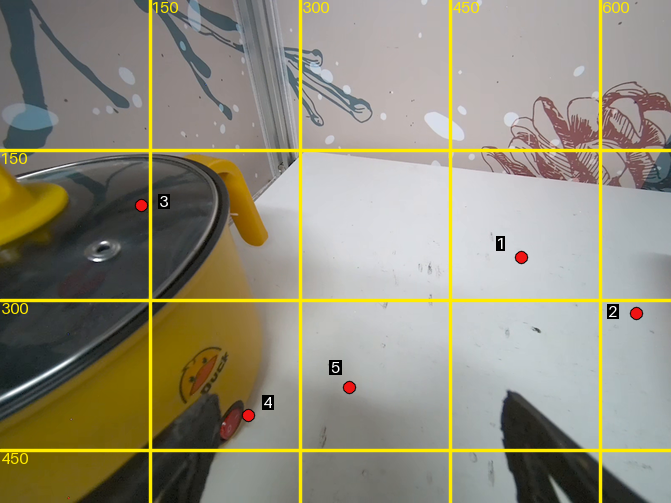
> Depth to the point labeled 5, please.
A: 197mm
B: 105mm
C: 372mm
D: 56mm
A: 197mm
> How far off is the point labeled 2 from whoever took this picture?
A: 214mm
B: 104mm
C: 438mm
A: 214mm
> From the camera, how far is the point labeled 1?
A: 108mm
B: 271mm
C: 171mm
B: 271mm
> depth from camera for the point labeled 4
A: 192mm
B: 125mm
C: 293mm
A: 192mm
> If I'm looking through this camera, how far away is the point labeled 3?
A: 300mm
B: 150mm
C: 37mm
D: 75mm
B: 150mm
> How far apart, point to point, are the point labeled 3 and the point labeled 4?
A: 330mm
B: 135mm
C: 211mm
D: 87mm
B: 135mm
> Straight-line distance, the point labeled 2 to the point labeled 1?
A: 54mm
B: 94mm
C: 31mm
B: 94mm
